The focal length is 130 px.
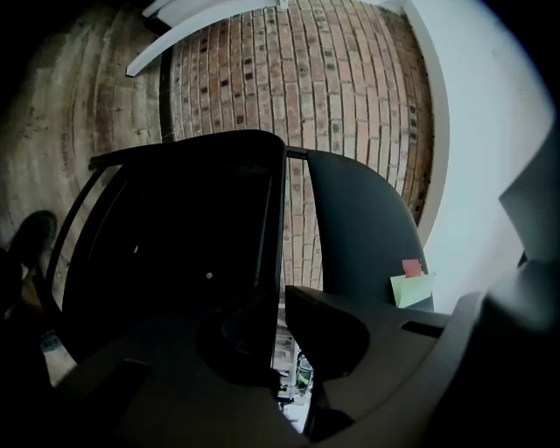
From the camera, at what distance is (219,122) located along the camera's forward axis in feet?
1.54

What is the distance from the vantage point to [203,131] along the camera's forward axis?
492mm

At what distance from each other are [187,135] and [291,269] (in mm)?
938

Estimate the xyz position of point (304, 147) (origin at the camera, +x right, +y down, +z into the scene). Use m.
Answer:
(0.105, -0.303, 0.485)

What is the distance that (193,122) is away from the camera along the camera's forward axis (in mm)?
472

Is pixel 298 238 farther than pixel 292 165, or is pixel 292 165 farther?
pixel 298 238

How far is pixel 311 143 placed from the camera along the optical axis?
0.47 meters

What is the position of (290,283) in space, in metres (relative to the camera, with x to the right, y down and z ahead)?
(0.081, 0.410, 0.843)

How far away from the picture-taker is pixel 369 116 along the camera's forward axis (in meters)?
0.39

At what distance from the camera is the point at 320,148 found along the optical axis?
478 mm

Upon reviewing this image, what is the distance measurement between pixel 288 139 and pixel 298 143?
4.6cm

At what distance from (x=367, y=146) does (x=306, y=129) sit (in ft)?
0.87

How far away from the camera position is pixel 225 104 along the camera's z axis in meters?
0.43

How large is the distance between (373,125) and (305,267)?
79.5 centimetres

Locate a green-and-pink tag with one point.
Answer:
(409, 283)

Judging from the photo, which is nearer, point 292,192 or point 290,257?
point 292,192

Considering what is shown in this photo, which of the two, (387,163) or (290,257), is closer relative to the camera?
(387,163)

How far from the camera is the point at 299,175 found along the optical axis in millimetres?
539
